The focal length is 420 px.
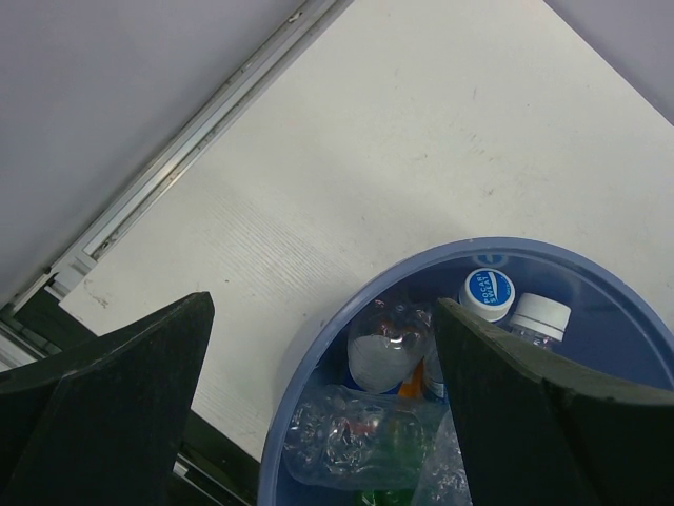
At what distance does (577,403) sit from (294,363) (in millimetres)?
403

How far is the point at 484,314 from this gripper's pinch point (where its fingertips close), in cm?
13.3

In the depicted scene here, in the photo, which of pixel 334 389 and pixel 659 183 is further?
pixel 659 183

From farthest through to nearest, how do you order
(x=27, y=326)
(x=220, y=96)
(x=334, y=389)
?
(x=220, y=96) > (x=27, y=326) > (x=334, y=389)

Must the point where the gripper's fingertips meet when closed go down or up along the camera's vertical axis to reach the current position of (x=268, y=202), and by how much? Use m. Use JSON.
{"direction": "up", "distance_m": 0.078}

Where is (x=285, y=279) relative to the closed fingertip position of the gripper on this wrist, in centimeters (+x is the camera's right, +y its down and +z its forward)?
(-4.9, 0.7, 30.7)

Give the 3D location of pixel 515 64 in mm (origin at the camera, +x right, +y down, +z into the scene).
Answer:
(243, -259, 551)

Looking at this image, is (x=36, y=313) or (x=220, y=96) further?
(x=220, y=96)

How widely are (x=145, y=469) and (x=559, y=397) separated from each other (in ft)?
0.304

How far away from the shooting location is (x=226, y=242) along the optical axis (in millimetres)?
449

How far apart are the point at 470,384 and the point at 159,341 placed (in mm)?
83

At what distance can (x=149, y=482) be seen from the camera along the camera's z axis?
0.331 ft

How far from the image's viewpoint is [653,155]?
0.578 m

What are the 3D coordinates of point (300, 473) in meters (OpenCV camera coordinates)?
(-0.021, 0.134, 0.256)

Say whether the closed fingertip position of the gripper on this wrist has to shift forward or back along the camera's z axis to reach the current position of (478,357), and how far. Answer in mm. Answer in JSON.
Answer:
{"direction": "back", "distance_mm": 44}

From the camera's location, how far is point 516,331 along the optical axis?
0.256 m

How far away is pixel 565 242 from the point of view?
0.533 meters

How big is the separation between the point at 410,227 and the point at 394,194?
4.3 centimetres

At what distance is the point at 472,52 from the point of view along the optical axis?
1.771 ft

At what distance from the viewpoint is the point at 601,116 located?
1.865ft

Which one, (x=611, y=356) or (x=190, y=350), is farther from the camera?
(x=611, y=356)

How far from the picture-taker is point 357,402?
0.907 feet

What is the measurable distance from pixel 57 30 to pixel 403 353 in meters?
0.321

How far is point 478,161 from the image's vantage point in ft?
1.713

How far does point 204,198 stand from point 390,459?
1.051 feet

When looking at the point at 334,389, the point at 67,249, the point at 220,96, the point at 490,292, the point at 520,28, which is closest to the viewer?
the point at 490,292

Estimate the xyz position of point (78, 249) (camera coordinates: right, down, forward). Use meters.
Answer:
(-0.275, -0.009, 0.441)
